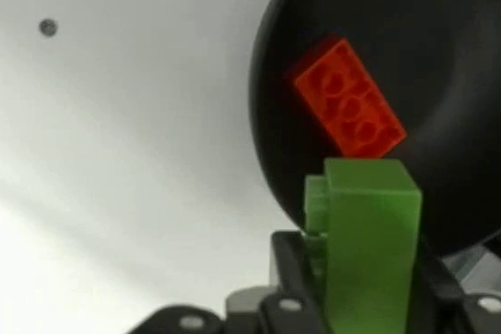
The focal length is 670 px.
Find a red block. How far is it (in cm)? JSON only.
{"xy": [348, 97], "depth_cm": 32.3}
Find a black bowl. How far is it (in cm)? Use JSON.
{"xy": [488, 29], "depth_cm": 34.1}
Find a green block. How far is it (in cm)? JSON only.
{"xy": [373, 224], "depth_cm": 16.0}
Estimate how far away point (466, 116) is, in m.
0.356
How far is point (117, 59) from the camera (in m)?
0.324
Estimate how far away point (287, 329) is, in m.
0.117
